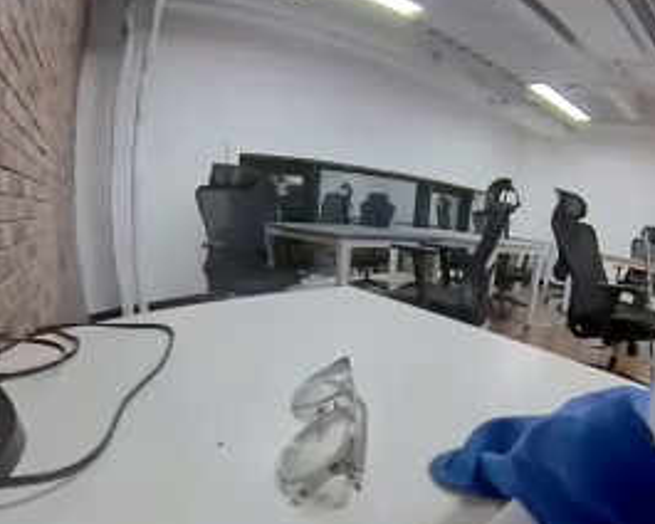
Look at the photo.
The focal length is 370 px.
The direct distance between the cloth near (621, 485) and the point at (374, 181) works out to 4.56 metres.
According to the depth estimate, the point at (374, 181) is 4.49 metres from the camera.
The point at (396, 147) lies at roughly 4.44 metres from the camera.
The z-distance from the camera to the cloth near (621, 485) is 0.05 metres.
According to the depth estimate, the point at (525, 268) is 3.59 metres from the camera.
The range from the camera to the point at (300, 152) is 4.01 metres.
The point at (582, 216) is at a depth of 1.98 metres.
